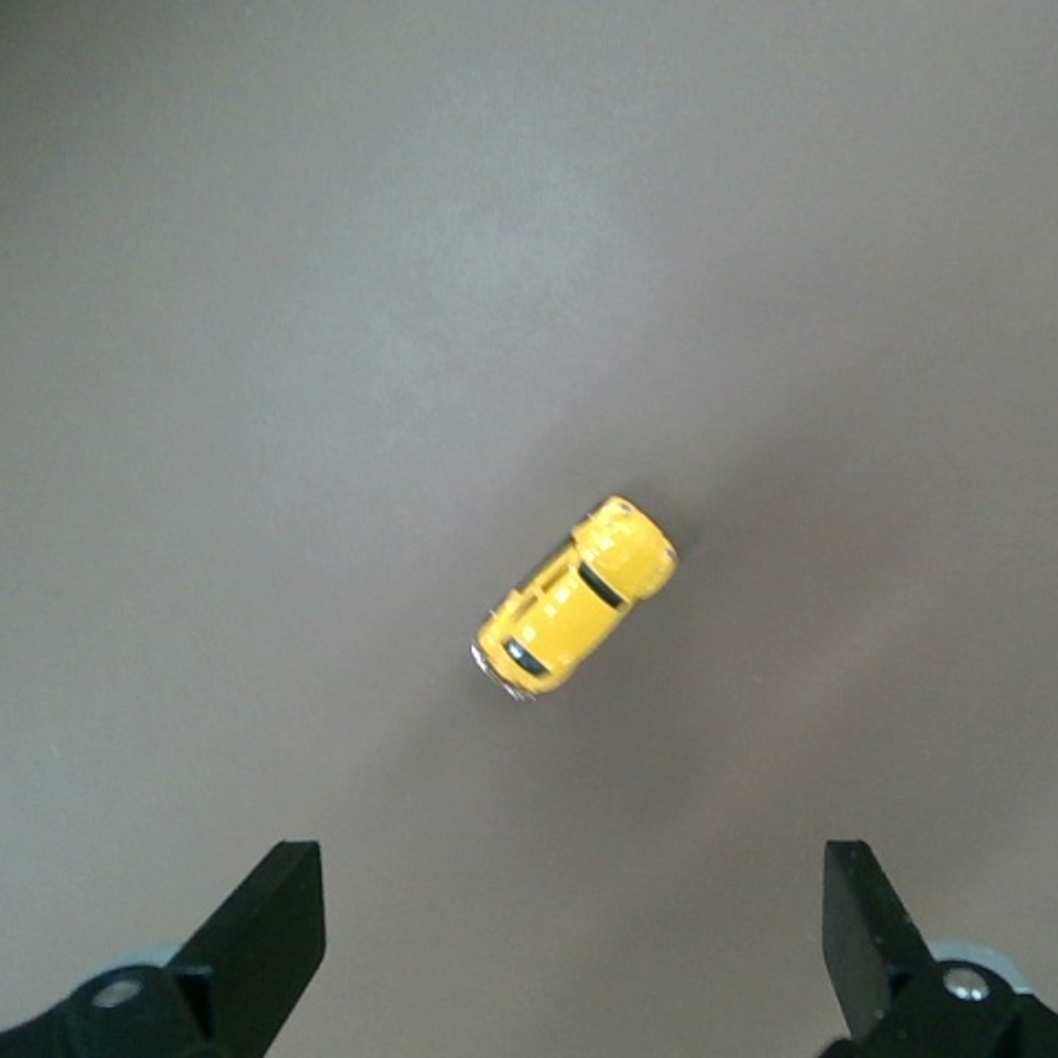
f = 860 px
The longest visible dimension of the car located at (574, 598) is 106 millimetres.
In reality, the car located at (574, 598) is 46 millimetres wide.
The car located at (574, 598) sits 399 millimetres from the camera.
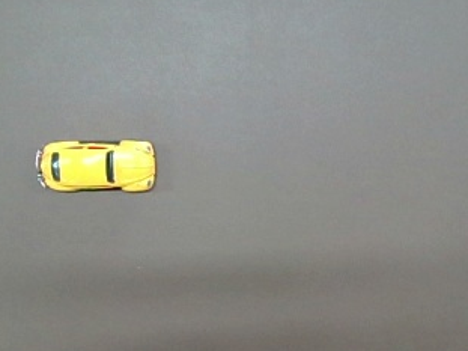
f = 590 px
The car located at (97, 164) sits 531 millimetres from the camera.
